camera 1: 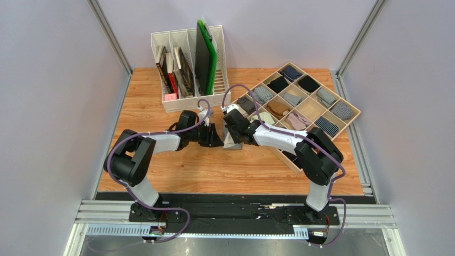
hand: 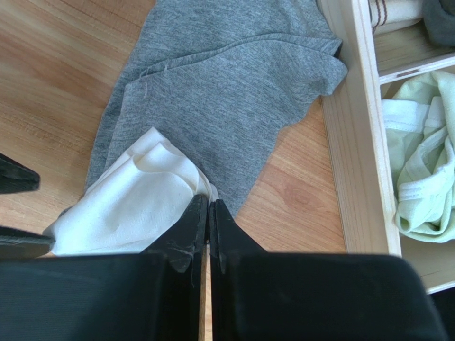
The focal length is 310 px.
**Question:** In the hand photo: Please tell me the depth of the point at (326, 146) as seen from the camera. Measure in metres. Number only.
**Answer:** 0.189

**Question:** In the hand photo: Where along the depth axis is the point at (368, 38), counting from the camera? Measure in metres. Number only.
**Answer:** 0.129

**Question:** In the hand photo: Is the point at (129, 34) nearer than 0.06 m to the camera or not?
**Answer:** No.

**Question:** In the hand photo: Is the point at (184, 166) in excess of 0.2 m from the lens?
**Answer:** No.

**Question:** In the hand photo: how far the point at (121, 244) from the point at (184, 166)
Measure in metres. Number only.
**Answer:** 0.046

